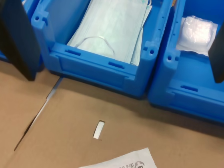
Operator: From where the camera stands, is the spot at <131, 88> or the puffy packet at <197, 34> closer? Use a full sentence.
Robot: Of the spot at <131, 88> and the puffy packet at <197, 34>, the shallower in depth is the spot at <131, 88>.
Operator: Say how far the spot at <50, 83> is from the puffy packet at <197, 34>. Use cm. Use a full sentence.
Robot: In the real scene, the spot at <50, 83> and the puffy packet at <197, 34> are separated by 24.4 centimeters, point to point.
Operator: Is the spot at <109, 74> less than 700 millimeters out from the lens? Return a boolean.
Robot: True
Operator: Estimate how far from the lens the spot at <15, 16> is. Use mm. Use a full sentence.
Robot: The range from the camera to the spot at <15, 16> is 93 millimeters.
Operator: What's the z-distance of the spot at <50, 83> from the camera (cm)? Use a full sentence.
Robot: The distance between the lens and the spot at <50, 83> is 36.5 centimeters.
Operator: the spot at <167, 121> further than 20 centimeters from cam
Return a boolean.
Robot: True
